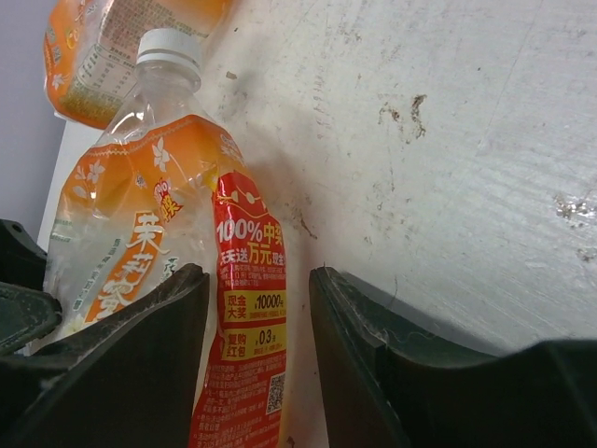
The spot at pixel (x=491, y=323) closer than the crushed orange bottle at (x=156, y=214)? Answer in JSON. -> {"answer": true}
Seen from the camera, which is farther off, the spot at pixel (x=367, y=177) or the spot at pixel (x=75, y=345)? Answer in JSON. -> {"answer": "spot at pixel (x=367, y=177)"}
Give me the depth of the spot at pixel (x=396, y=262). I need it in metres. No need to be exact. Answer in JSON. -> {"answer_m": 0.13}
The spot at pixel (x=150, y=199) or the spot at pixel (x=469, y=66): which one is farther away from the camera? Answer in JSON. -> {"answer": "spot at pixel (x=150, y=199)"}
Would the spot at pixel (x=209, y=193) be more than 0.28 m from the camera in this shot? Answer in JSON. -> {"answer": false}
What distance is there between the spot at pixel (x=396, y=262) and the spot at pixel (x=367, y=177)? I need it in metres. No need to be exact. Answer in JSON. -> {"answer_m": 0.03}
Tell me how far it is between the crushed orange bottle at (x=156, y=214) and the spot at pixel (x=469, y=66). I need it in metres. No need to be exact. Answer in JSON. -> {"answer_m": 0.12}
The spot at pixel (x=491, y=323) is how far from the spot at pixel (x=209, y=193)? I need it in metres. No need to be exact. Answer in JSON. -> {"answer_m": 0.10}
